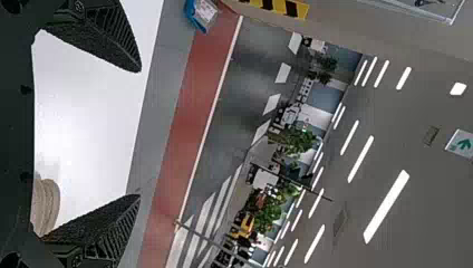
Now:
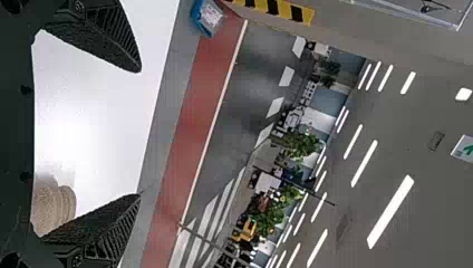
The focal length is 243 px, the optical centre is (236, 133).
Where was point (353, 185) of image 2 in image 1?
[349, 181]
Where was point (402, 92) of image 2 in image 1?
[397, 87]
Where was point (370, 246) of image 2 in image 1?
[367, 241]
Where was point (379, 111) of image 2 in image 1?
[375, 107]
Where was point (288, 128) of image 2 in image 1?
[285, 125]
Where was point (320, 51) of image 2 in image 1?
[316, 48]
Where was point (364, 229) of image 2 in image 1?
[360, 224]
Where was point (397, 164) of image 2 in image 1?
[393, 160]
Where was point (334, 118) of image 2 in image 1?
[330, 115]
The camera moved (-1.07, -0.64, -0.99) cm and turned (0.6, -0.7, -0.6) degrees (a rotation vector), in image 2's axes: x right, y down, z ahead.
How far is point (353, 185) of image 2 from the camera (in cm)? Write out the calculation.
In image 1: (349, 181)
Lens distortion: small
Corrected for the turn = (349, 181) rotated by (-0.6, 0.7, 0.6) degrees = (352, 185)
Shift in x = 352 − 353 = -1 px, too small to triangulate
Estimated depth ≈ 590.7 cm
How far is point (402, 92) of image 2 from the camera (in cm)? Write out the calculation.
In image 1: (397, 87)
Lens distortion: small
Corrected for the turn = (397, 87) rotated by (-0.6, 0.7, 0.6) degrees = (401, 91)
Shift in x = 401 − 402 = -1 px, too small to triangulate
Estimated depth ≈ 535.3 cm
